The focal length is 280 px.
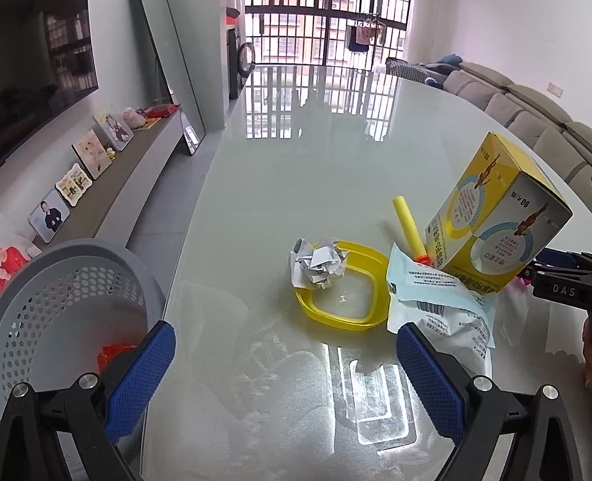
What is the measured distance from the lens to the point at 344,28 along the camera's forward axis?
2980 millimetres

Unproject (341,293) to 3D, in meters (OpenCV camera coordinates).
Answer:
(0.034, 0.039, 0.203)

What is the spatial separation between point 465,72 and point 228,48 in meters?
2.58

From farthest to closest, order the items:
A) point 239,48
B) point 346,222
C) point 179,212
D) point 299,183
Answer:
point 239,48, point 179,212, point 299,183, point 346,222

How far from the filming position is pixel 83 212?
78.4 centimetres

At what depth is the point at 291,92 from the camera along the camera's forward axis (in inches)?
23.13

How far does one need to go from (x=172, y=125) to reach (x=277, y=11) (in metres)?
2.75

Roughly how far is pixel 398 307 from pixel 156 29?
79.22 inches

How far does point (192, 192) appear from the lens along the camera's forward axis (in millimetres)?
1527

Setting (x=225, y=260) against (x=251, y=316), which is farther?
(x=225, y=260)

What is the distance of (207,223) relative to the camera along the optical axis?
25.4 centimetres

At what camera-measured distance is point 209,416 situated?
0.14m

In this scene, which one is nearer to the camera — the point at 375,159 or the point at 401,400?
the point at 401,400

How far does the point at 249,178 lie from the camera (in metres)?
0.31

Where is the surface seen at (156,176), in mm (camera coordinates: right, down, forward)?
(-713, -335, 1275)

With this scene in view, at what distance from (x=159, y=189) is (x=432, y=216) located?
1.61 m

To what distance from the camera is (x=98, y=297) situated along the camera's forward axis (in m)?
0.30

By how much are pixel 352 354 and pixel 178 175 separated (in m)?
1.74

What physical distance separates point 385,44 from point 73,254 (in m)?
4.23

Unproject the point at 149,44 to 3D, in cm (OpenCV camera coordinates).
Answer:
(-101.5, -139.1, 138.4)

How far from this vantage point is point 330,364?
166mm

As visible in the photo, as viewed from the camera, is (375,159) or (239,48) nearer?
(375,159)

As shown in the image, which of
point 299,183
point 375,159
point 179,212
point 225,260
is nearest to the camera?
point 225,260
